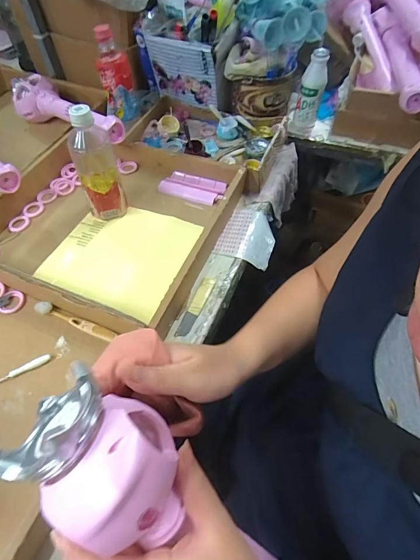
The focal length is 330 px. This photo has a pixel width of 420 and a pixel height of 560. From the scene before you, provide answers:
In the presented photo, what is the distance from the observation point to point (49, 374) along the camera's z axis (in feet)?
1.392

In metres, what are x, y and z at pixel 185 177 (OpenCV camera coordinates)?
(-0.049, -0.201, 0.639)

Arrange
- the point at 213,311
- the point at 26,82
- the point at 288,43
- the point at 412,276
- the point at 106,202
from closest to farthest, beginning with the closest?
the point at 412,276 → the point at 213,311 → the point at 106,202 → the point at 288,43 → the point at 26,82

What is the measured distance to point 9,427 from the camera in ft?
1.256

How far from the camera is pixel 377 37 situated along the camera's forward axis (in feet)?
2.337

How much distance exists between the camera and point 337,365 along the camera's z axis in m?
0.295

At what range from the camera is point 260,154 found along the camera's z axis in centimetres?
66.6

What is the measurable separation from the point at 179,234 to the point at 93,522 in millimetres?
439

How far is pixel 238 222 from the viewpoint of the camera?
58.6 centimetres

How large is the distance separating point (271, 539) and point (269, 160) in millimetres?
570

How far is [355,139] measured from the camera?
703 millimetres

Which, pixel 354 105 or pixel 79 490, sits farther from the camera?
pixel 354 105

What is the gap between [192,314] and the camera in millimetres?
482

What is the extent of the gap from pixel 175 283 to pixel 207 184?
26.1 cm

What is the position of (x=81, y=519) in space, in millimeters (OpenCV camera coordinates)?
(-70, 129, 183)

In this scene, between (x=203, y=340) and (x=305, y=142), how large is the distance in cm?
52.3

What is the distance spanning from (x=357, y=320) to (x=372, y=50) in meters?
0.725

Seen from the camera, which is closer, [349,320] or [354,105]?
[349,320]

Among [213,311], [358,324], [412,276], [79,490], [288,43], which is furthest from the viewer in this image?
[288,43]

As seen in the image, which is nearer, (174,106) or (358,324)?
(358,324)

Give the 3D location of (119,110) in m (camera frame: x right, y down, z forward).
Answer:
(-0.189, -0.352, 0.669)

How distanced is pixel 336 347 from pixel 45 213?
54.1cm

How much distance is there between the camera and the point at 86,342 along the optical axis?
45.2cm
